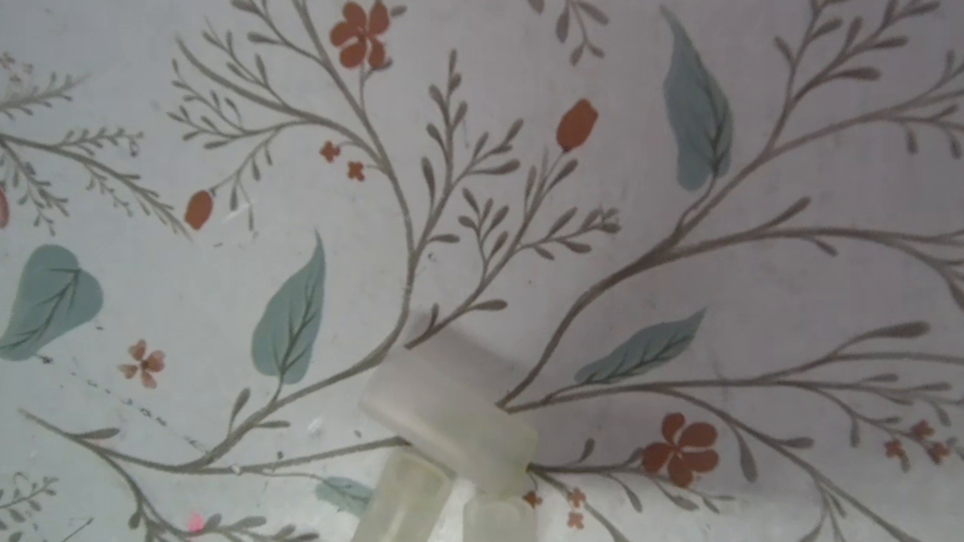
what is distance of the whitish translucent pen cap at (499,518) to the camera ~11.8 centimetres.
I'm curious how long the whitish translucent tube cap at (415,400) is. ~3.8 centimetres.
